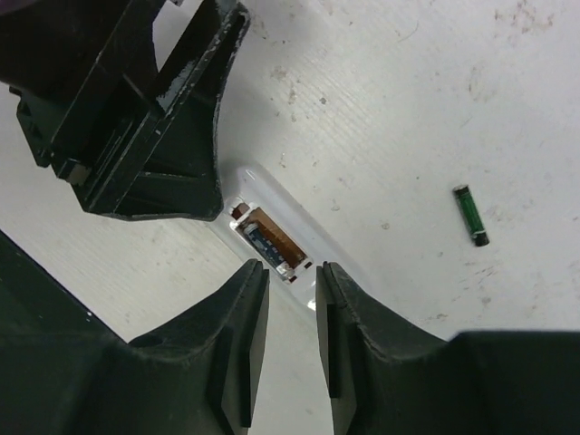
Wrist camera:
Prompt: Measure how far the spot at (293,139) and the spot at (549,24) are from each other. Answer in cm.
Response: 18.0 centimetres

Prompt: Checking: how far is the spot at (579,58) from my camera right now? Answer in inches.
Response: 9.8 inches

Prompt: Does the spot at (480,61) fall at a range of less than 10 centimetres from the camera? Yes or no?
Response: No

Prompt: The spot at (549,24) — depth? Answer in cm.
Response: 24.6 centimetres

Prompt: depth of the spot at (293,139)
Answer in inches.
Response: 10.3 inches

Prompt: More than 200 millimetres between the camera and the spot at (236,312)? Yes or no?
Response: No

